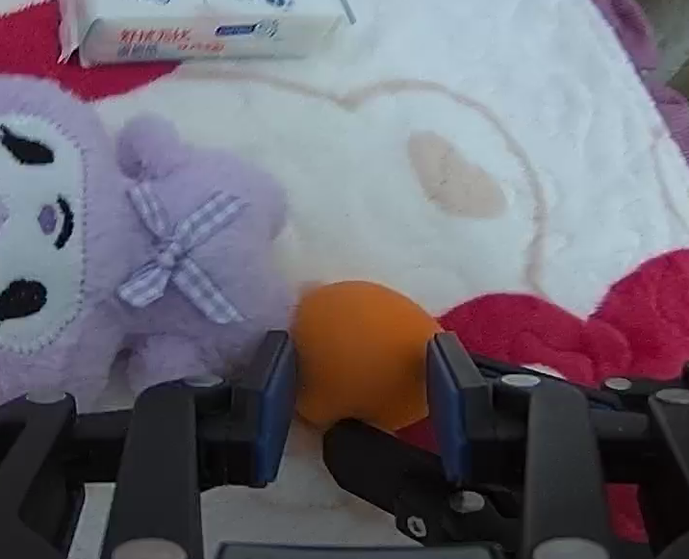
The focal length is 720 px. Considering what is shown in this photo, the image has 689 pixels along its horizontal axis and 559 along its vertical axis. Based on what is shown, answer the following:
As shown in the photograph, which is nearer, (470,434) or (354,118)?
(470,434)

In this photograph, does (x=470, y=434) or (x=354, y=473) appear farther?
(x=354, y=473)

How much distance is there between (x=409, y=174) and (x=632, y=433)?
14.1cm

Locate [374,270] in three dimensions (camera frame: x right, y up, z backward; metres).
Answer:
(0.009, 0.003, -0.207)

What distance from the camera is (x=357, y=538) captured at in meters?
0.172

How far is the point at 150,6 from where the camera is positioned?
18.4cm

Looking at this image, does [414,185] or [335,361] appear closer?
[335,361]

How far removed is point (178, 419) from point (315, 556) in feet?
0.116

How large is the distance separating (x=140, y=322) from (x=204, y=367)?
0.057 ft

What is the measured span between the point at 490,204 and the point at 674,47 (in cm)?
47.3

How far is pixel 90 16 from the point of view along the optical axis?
0.178 m

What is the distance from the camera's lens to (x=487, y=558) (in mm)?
65

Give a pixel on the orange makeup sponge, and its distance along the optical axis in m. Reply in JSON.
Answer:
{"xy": [363, 357], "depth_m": 0.154}

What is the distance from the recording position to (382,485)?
0.151 m

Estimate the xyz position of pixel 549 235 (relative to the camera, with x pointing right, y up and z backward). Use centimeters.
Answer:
(7.0, 1.4, -24.0)

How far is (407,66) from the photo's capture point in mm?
240

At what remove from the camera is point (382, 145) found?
22.2 cm

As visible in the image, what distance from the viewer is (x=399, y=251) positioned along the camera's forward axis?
8.36 inches
